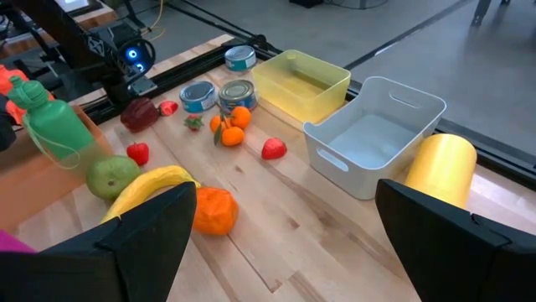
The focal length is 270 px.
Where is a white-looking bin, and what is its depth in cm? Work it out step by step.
Pixel: (363, 143)
Edge pixels: (323, 174), (414, 89)
Size in the image = √((414 - 323)² + (174 - 89)²) = 125 px
Real size ≈ 21.0 cm
Depth = focal length · real size / size in the image = 270 · 21.0 / 125 = 45.4 cm
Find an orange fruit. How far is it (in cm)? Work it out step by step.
Pixel: (240, 114)
Edge pixels: (241, 106), (241, 128)
Size in the image = 128 - 106 = 22 px
Real size ≈ 4.4 cm
Depth = focal length · real size / size in the image = 270 · 4.4 / 22 = 54.0 cm
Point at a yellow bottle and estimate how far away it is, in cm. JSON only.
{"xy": [441, 170], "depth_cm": 33.7}
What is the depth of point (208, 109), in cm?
62.7
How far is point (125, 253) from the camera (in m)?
0.063
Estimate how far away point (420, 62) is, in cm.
226.6
